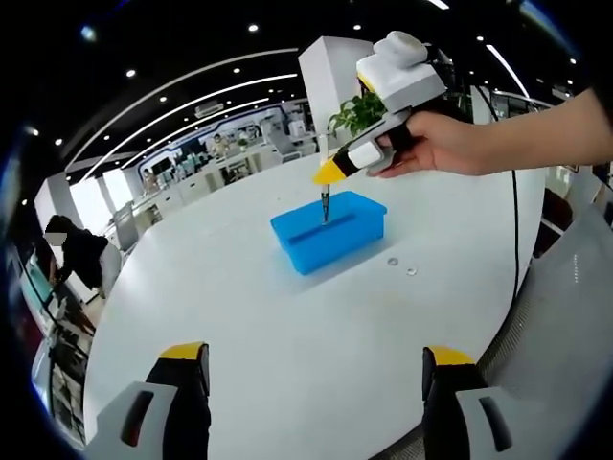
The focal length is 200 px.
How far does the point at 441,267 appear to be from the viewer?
0.815ft

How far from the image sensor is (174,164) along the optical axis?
351.6 cm

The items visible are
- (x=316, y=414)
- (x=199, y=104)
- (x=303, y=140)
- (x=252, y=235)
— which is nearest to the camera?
(x=316, y=414)

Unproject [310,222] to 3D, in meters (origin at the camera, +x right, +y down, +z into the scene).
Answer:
(-0.012, -0.047, 0.385)

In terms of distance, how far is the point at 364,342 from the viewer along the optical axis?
7.67 inches

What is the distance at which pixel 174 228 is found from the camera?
0.660 meters

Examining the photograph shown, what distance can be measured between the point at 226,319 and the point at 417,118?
1.096ft

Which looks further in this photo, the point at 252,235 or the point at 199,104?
the point at 199,104

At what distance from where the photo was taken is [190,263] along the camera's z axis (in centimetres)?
40.8

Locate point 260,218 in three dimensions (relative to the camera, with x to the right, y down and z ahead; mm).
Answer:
(-149, -77, 509)

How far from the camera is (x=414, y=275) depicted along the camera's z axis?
0.252 meters

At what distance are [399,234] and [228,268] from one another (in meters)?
0.321

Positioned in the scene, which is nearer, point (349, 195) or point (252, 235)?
point (349, 195)

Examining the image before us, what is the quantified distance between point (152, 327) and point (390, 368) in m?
0.390

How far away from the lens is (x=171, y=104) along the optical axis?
2.473m

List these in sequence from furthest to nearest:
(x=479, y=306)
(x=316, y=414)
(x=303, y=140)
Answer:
(x=303, y=140)
(x=479, y=306)
(x=316, y=414)

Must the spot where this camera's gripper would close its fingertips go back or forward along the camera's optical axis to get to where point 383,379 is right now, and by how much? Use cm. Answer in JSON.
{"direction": "forward", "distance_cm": 4.0}

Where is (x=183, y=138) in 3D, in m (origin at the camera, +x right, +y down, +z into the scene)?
(-3.176, -2.593, 3.494)

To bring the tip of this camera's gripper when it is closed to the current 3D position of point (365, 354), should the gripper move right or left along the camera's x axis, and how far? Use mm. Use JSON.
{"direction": "right", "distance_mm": 47}

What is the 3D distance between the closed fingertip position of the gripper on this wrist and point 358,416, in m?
0.100

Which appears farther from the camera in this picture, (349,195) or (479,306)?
(349,195)

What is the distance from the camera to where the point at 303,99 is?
13.182ft

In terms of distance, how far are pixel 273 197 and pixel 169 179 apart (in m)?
4.532

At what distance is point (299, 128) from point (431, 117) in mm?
3241

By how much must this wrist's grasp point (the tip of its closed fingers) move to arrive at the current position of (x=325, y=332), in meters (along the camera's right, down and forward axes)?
(0.006, 0.038, 0.101)

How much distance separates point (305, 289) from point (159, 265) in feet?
1.507

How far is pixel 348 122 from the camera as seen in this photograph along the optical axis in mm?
633
